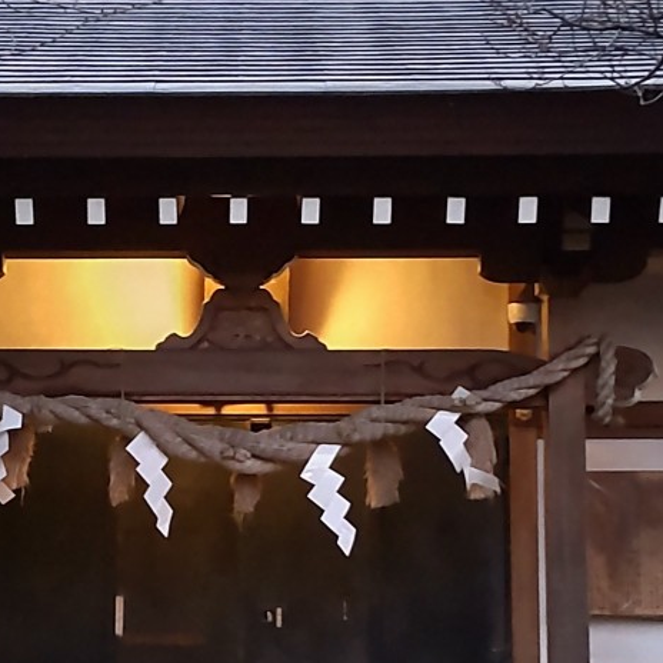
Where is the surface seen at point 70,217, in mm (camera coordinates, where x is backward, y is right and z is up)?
(-5434, -1006, 438)

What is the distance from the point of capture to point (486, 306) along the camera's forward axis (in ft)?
21.3

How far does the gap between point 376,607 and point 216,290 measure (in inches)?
65.1

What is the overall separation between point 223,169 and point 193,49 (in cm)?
94

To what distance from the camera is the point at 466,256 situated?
19.1 ft

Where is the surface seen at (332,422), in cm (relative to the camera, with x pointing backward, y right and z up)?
(-522, 0, -34)

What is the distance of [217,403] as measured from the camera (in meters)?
5.89

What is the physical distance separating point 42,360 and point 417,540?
76.8 inches

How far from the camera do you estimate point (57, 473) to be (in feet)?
20.3

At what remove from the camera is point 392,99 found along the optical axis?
5.04 metres

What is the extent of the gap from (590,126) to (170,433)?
1.83m

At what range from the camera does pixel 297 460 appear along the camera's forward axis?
5108 mm

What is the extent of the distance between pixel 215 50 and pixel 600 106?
1664 mm

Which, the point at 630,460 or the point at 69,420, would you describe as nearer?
the point at 69,420

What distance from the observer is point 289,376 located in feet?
17.2

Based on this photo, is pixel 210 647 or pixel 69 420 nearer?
pixel 69 420

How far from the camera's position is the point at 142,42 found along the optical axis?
6.06 metres

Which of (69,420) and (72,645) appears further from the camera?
(72,645)

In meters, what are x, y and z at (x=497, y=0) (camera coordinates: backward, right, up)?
(-5.86, 0.65, 1.31)

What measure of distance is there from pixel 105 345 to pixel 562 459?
2213mm

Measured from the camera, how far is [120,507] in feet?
20.2
